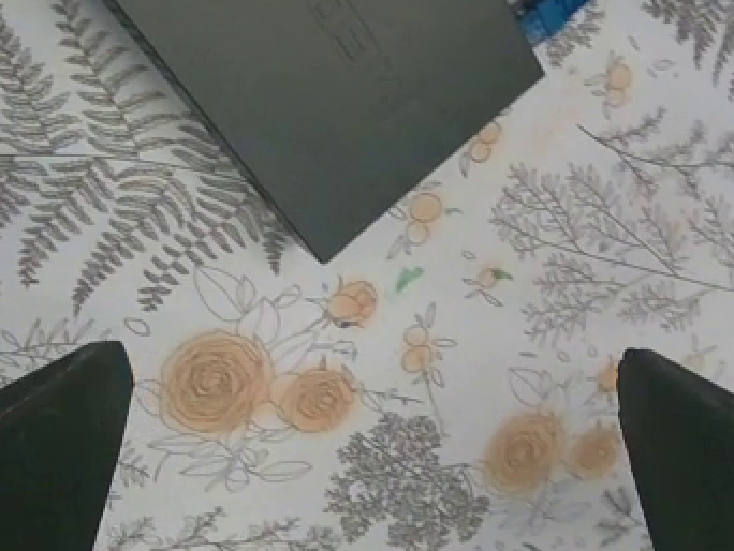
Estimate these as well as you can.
[INFO] foreground pick, the spot at pixel (634, 344) vs the spot at pixel (119, 271): The spot at pixel (119, 271)
[INFO] distance from camera to the spot at pixel (295, 76): 24.8 centimeters
[INFO] Euclidean the spot at pixel (243, 65)–the spot at pixel (125, 241): 7.0 centimeters
[INFO] estimated 3D distance, the spot at pixel (119, 271) to the spot at pixel (346, 33): 10.4 centimeters
